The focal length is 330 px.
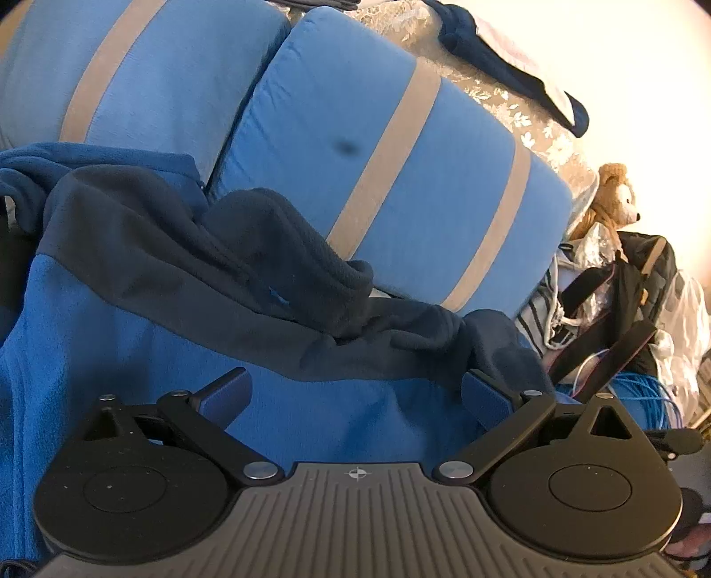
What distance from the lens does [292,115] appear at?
13.64 inches

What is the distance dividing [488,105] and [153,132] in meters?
0.564

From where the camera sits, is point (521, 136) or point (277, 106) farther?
point (521, 136)

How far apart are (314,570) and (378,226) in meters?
0.426

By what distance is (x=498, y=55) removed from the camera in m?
0.412

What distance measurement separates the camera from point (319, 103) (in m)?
0.348

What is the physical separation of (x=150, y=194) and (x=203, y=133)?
16.1cm

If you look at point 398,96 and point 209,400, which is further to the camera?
point 398,96

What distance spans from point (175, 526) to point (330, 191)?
0.398 m

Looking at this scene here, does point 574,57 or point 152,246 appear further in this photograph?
point 574,57

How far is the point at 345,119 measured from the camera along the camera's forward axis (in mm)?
364

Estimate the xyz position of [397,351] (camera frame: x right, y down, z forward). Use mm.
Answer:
(43, 58, 347)

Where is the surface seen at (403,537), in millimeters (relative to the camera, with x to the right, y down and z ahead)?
(7, 40, 43)

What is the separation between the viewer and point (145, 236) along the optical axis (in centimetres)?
20.1

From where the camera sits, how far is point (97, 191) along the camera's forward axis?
0.551 feet

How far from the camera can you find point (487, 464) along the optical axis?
61mm

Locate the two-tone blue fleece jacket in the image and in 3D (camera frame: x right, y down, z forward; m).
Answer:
(177, 311), at (-0.138, 0.011, 0.221)

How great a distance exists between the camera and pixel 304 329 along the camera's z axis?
12.03 inches
